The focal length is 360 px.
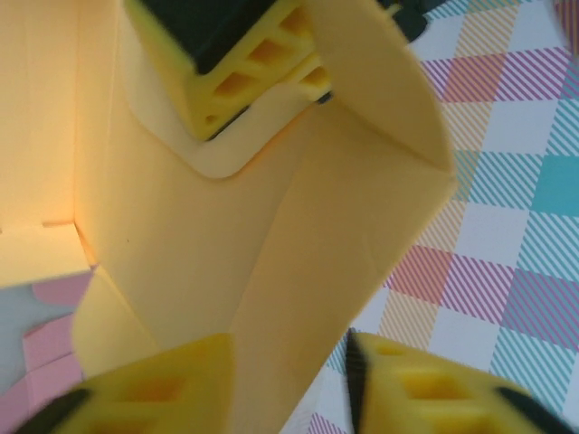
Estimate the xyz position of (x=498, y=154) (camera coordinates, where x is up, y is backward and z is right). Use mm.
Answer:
(103, -564, 342)

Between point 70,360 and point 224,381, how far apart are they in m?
0.32

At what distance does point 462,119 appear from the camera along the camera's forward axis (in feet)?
2.01

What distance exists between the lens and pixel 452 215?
1.928 ft

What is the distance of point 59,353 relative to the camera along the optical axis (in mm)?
317

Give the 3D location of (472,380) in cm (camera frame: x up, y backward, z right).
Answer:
(-3.0, -6.5, 3.5)

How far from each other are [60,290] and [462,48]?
721mm

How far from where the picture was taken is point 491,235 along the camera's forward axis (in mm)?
545

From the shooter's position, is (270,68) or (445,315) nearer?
(270,68)

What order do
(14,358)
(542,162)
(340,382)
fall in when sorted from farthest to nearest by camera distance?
(340,382), (542,162), (14,358)

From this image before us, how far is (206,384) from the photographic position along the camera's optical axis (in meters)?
0.07

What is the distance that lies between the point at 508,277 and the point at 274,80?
21.80 inches

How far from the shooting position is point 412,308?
0.59m

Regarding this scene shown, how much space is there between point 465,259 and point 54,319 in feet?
1.80

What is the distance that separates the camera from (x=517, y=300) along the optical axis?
50.6cm

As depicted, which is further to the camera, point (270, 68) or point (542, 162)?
point (542, 162)

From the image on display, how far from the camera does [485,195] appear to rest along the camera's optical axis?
22.17 inches
